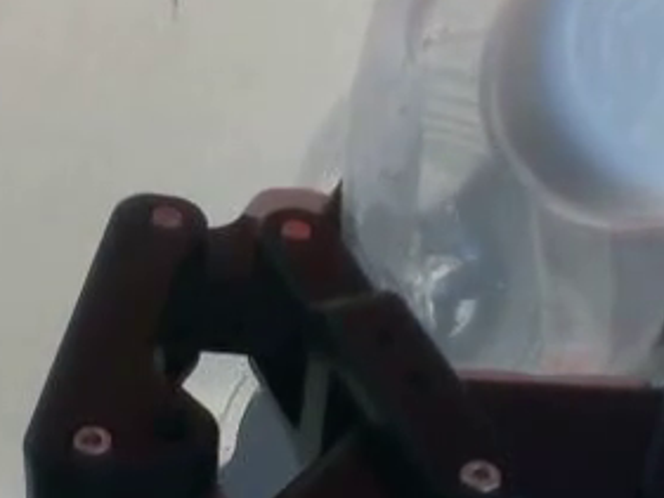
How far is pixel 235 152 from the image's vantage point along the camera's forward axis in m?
0.602

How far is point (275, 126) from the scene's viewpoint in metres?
0.605

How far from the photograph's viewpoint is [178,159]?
0.580 m

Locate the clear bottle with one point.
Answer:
[554, 173]

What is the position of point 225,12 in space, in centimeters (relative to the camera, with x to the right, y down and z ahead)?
(-3.9, -8.5, 52.9)

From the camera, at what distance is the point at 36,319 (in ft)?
1.988

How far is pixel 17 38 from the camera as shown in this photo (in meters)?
0.473

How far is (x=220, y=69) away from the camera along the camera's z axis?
0.552 m

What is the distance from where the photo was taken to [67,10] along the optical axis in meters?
0.477

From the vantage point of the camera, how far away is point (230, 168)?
60.9cm
